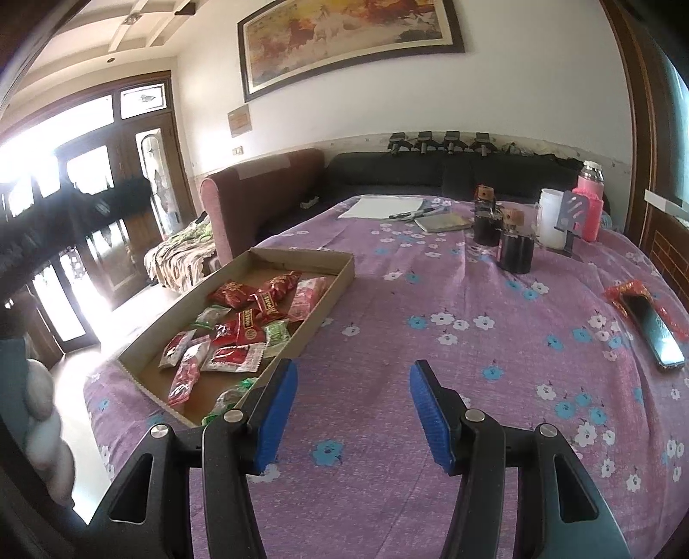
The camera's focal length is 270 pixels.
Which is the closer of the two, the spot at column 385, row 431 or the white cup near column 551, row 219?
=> spot at column 385, row 431
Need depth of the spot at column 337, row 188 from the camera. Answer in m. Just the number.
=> 1.70
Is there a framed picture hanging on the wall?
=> Yes, a framed picture hangs on the wall.
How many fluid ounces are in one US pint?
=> 16 fluid ounces
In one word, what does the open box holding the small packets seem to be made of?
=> Cardboard
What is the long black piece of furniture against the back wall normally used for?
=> Sitting on
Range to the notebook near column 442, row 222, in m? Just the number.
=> 0.54
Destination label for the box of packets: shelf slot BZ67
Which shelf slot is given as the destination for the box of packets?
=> Shelf slot BZ67
